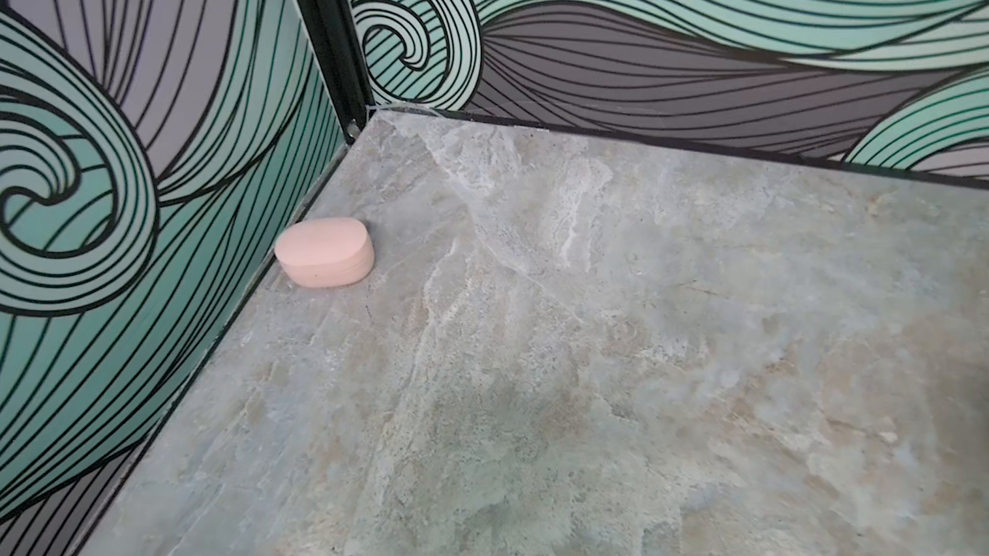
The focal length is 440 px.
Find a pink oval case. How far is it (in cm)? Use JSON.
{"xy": [325, 253], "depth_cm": 27.9}
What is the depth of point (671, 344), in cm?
26.7
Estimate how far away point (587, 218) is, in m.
0.323
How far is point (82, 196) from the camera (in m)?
0.239
